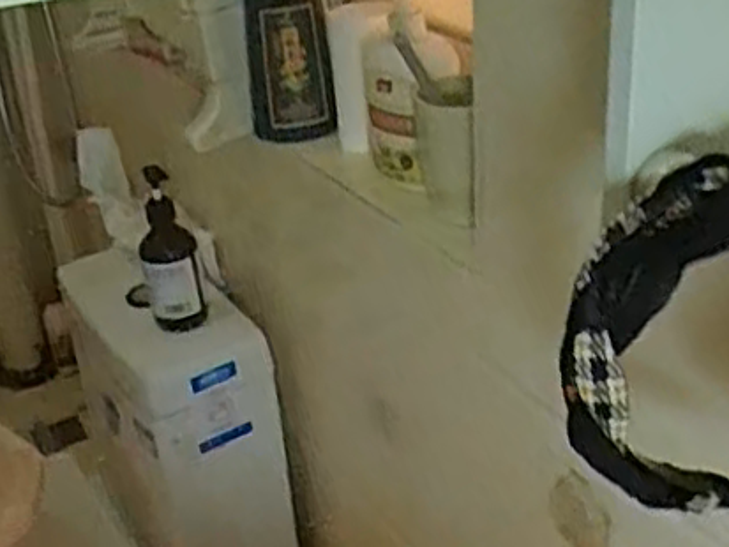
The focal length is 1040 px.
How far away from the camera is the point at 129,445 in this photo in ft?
3.790

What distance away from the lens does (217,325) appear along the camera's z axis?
113.0 centimetres

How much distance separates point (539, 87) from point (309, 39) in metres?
0.389

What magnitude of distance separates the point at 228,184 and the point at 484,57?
498 millimetres

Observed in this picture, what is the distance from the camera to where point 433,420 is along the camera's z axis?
0.994m

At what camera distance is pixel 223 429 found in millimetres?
1139

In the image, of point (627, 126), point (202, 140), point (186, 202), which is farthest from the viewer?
point (186, 202)

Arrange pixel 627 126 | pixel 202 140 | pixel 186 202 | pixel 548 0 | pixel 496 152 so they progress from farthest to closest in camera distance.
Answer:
pixel 186 202 > pixel 202 140 > pixel 496 152 > pixel 548 0 > pixel 627 126

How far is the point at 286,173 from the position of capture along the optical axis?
1.087m

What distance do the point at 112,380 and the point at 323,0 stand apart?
0.472 metres

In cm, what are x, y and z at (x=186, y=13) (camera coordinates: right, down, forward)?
(-17.8, -26.0, 103.9)

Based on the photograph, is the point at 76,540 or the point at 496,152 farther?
the point at 76,540

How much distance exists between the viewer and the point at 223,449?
1.152 meters

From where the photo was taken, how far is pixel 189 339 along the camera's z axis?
1.125 m

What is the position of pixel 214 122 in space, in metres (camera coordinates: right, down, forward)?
(-0.151, -0.152, 1.050)

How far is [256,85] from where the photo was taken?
40.96 inches

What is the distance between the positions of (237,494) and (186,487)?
0.192 feet

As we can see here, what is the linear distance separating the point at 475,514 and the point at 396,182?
375mm

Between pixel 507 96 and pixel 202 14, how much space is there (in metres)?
0.448

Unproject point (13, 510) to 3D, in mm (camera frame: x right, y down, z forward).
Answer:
(-364, 246, 1081)

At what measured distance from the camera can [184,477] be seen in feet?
3.805

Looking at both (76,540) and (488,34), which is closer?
(488,34)

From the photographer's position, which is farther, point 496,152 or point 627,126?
point 496,152
